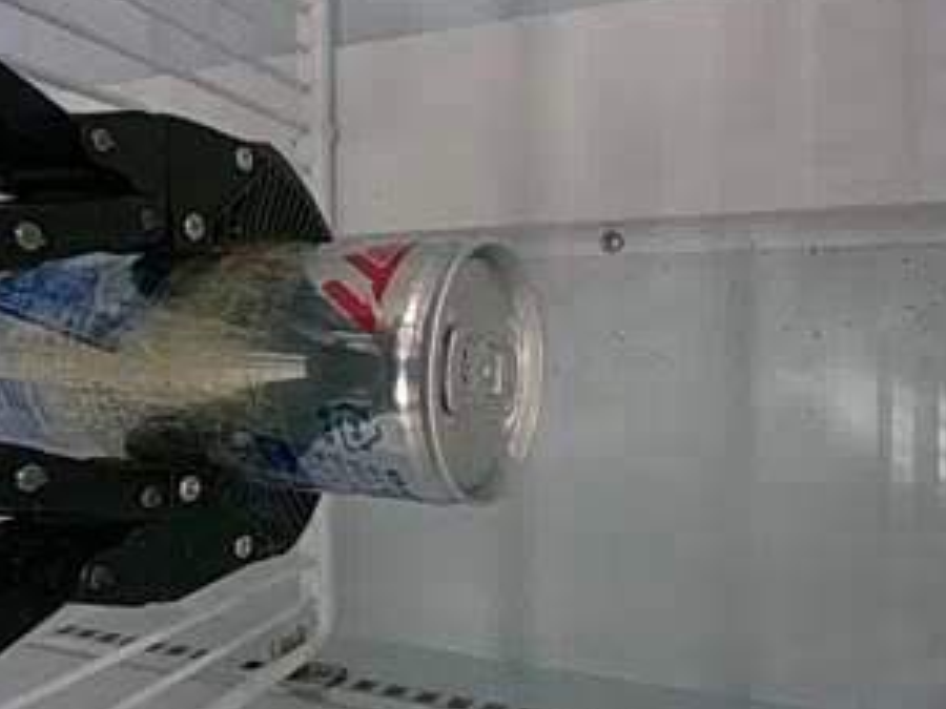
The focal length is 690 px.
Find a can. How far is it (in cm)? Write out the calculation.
Location: (228, 357)
Endpoints: (258, 247), (258, 483)
Size in pixels = 483 − 247 = 236 px
True size ≈ 4.6 cm
Depth = focal length × true size ÷ size in pixels = 690 × 4.6 ÷ 236 = 13.4 cm
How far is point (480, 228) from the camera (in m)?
0.28
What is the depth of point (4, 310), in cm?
14.1
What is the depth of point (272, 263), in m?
0.13
